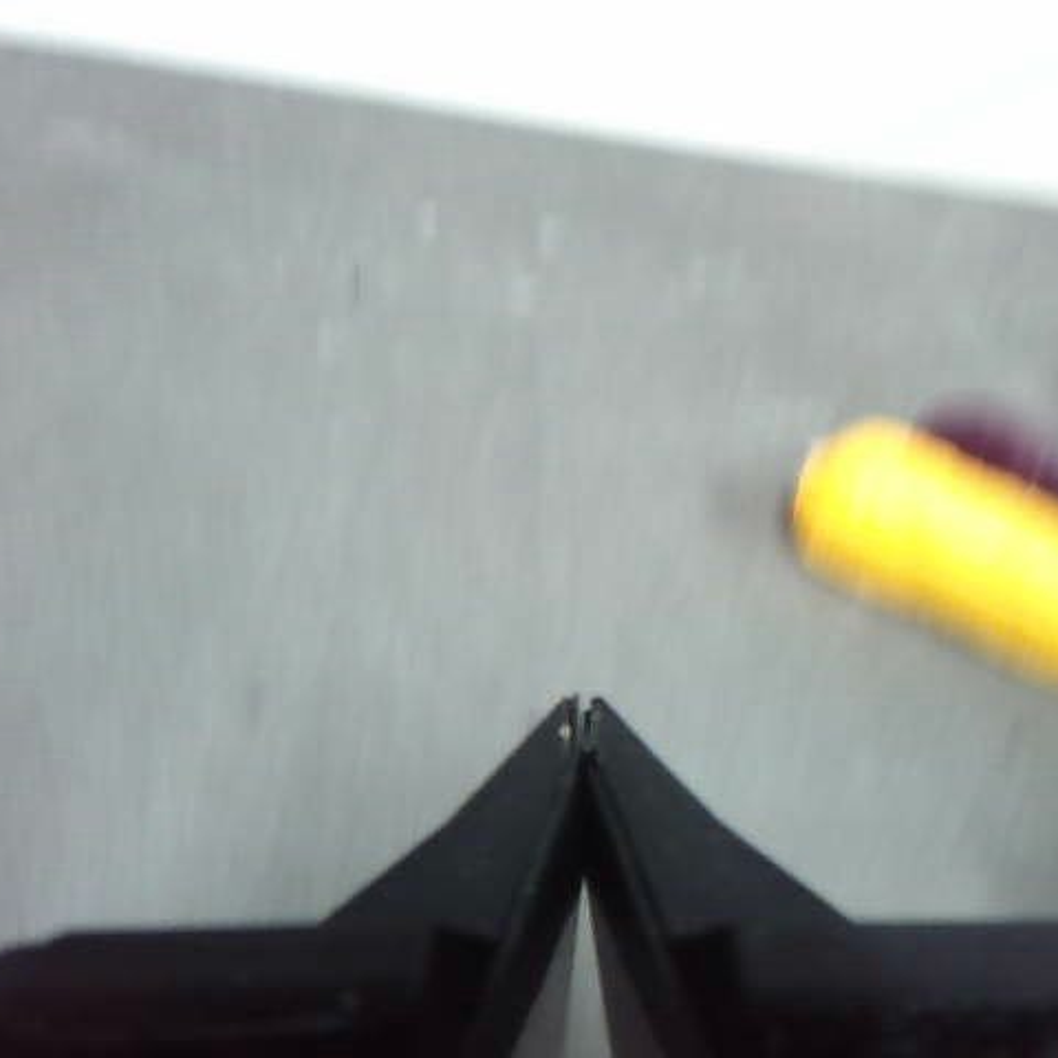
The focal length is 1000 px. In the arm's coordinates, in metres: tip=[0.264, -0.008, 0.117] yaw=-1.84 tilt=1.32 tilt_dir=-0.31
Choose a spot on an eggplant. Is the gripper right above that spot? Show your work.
Eggplant: at (984, 430)
Going straight down, the gripper lands: below the picture
Error right in the picture ≈ 0.161 m
Error up in the picture ≈ 0.232 m
Picture right, in the arm's axes = (cos(yaw), sin(yaw)) = (cos(-1.84), sin(-1.84)) = (-0.266, -0.964)
Picture up, in the arm's axes = (-sin(yaw), cos(yaw)) = (0.964, -0.266)
Move = error right × picture right + error up × picture up = 0.161 × (-0.266, -0.964) + 0.232 × (0.964, -0.266) = (0.181, -0.217) m
New position = tip + move = (0.264, -0.008) + (0.181, -0.217) = (0.445, -0.225) m
Length of the move = √(0.181² + (-0.217)²) = 0.283 m
Lined up (within 0.02 m)? 0.283 ≥ 0.02, so no
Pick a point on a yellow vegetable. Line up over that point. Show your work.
Yellow vegetable: at (929, 530)
Going straight down, the gripper lands: below the picture
Error right in the picture ≈ 0.127 m
Error up in the picture ≈ 0.173 m
Picture right, in the arm's axes = (cos(yaw), sin(yaw)) = (cos(-1.84), sin(-1.84)) = (-0.266, -0.964)
Picture up, in the arm's axes = (-sin(yaw), cos(yaw)) = (0.964, -0.266)
Move = error right × picture right + error up × picture up = 0.127 × (-0.266, -0.964) + 0.173 × (0.964, -0.266) = (0.133, -0.168) m
New position = tip + move = (0.264, -0.008) + (0.133, -0.168) = (0.397, -0.176) m
Length of the move = √(0.133² + (-0.168)²) = 0.214 m
Lined up already (within 0.02 m)? 0.214 ≥ 0.02, so no
